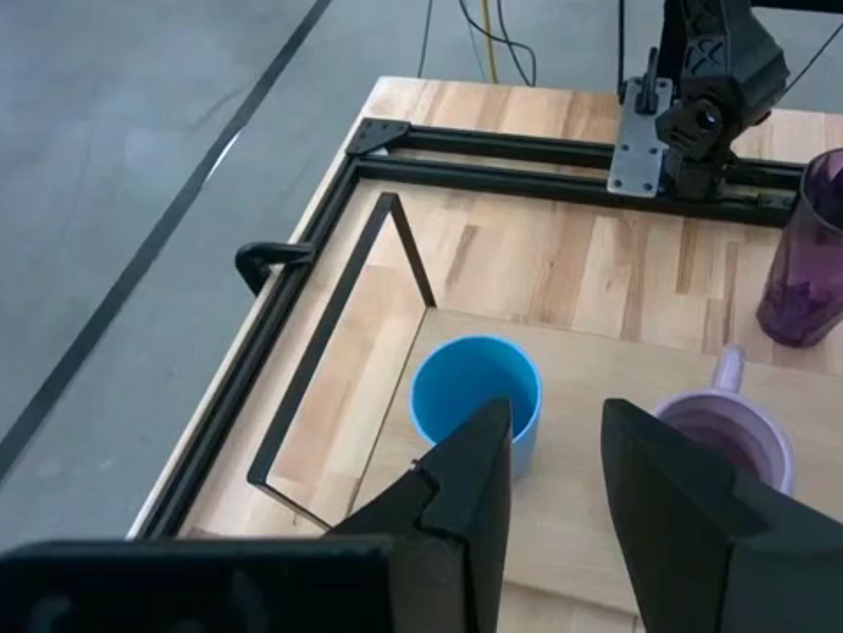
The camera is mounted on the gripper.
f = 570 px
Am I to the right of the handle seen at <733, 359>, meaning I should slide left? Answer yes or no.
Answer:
no
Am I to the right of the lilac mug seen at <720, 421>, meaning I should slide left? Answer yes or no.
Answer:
no
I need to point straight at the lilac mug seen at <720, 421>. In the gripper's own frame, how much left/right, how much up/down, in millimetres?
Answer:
right: 118 / down: 116
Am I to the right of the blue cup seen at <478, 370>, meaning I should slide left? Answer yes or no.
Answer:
yes
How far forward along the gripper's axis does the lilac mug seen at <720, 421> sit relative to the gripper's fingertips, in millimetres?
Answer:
203
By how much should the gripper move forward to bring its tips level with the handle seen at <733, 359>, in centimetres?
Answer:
22.3
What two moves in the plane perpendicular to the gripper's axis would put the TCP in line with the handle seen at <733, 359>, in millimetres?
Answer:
right: 128 / down: 84
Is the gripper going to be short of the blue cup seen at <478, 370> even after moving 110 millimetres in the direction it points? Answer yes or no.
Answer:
yes
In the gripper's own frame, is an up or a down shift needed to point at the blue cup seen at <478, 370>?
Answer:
down
